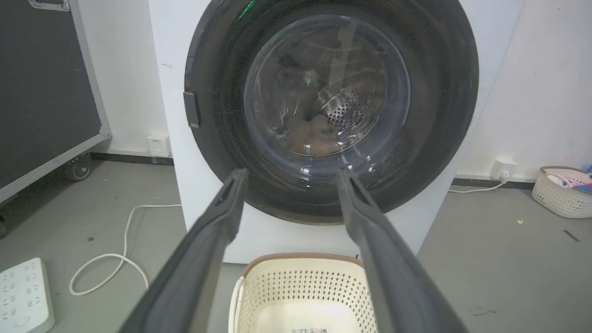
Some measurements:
Operator: How far off is the door at (324, 87) from whoever took this picture?
Robot: 45 cm, roughly.
Operator: Can you tell how far the wheeled black case at (46, 92) is from the camera?
Robot: Estimated at 73 cm.
Operator: The spot at (474, 119) is it farther from camera than the spot at (201, 15)? Return a boolean.
Robot: True
Operator: I'd like the distance from the camera to the spot at (172, 241).
Robot: 71 cm, roughly.
